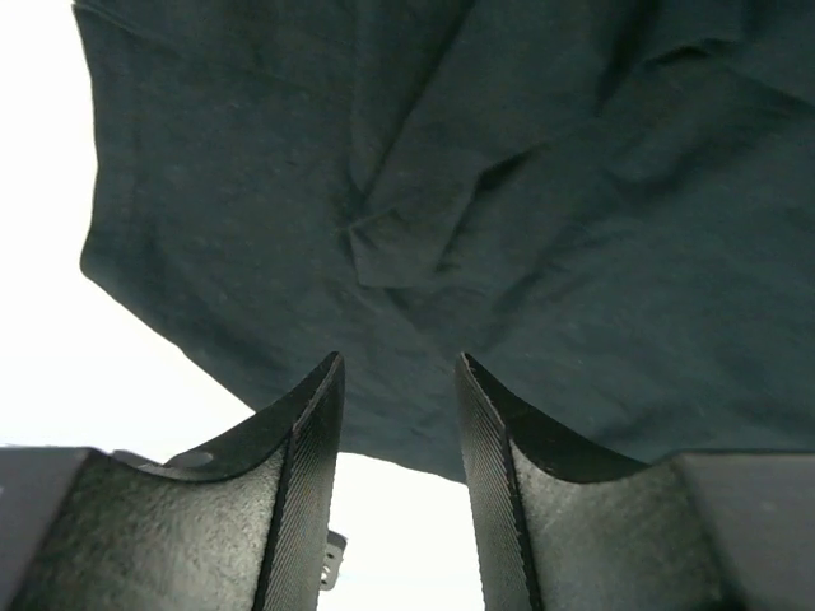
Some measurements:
Estimate the left/right move needed to align the gripper with the black t-shirt at (562, 191).
=> 66 mm right
